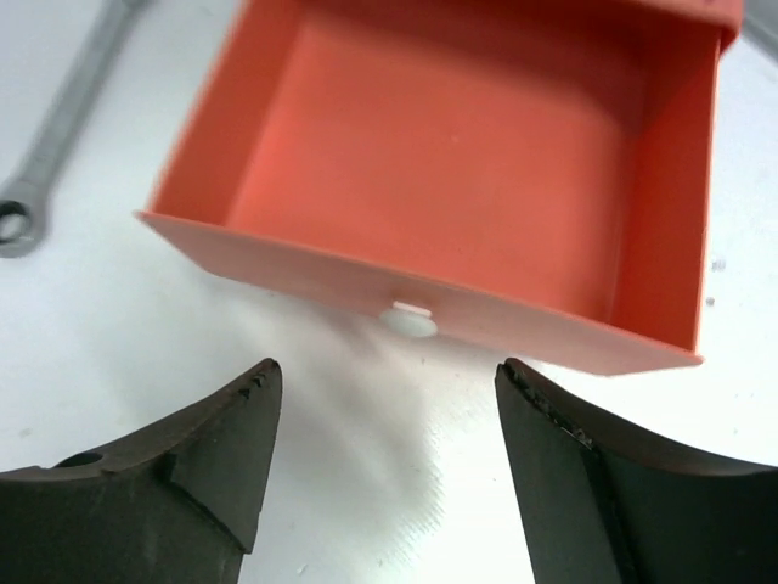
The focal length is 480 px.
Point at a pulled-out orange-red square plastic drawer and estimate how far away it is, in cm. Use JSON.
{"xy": [449, 158], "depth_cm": 22.9}
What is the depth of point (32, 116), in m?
0.306
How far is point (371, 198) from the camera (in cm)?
22.0
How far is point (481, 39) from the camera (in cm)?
24.6
